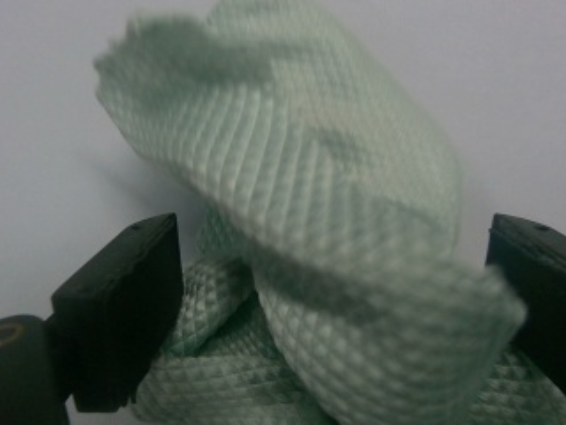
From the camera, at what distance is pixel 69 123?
0.137 meters

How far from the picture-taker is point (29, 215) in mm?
126

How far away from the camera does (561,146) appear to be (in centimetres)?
13.5

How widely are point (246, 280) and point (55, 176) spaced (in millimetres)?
82

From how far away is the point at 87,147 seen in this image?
13.4cm

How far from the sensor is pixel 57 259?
0.396 ft

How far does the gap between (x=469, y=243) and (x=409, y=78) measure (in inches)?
2.81

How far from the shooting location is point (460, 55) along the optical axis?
0.148 meters

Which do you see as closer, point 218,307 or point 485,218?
point 218,307

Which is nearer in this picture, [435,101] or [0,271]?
[0,271]

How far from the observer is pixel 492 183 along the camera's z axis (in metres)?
0.130

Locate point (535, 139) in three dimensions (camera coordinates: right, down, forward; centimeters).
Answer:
(9.2, -2.7, 13.5)

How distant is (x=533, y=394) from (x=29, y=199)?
151mm

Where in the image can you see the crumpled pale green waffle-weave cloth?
(322, 231)

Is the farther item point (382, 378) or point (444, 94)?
point (444, 94)

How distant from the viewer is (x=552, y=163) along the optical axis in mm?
132

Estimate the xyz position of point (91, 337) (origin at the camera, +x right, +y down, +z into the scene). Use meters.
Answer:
(-0.032, 0.021, 0.065)
